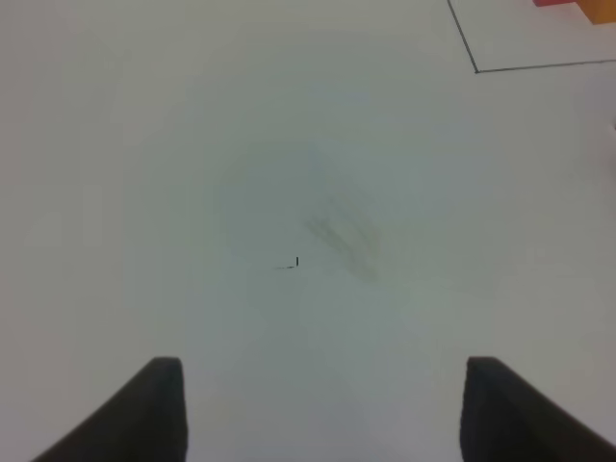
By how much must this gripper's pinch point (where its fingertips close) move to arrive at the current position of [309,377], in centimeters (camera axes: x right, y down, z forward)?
(-0.6, 5.9, 24.1)

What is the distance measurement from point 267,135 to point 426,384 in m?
0.233

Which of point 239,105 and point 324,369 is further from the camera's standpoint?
point 239,105

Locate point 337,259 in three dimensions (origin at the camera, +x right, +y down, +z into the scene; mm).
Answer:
(17, 17, 411)

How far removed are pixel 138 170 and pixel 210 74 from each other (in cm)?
11.7

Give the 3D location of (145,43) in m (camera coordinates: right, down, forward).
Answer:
(-0.152, -0.174, 0.536)

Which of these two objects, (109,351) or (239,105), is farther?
(239,105)

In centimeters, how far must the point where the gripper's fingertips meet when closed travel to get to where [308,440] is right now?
23.9

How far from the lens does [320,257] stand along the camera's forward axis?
0.412m

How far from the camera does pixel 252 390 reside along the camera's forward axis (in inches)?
14.21

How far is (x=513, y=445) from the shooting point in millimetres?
86

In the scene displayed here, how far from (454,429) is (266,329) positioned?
28.4 cm

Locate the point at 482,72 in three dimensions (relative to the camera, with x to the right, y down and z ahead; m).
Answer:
(0.147, -0.140, 0.510)

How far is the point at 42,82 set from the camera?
1.672ft

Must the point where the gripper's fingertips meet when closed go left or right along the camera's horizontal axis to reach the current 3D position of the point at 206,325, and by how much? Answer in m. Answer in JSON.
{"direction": "left", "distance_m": 0.074}

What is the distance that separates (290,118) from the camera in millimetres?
483

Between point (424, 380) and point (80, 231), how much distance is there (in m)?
0.263

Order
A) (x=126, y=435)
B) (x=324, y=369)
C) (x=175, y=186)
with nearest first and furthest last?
1. (x=126, y=435)
2. (x=324, y=369)
3. (x=175, y=186)

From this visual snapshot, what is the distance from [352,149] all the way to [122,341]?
22.3cm

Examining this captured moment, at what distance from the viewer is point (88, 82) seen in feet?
1.670

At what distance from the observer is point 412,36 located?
0.537 metres

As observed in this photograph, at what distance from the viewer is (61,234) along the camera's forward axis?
0.425m

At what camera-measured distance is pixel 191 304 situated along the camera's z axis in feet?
1.289

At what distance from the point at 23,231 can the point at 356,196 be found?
0.800 feet

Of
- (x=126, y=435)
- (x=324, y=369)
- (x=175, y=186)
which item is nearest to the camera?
(x=126, y=435)

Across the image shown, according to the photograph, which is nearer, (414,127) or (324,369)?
(324,369)

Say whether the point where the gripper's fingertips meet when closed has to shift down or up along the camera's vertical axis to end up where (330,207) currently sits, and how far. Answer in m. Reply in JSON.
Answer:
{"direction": "up", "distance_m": 0.050}
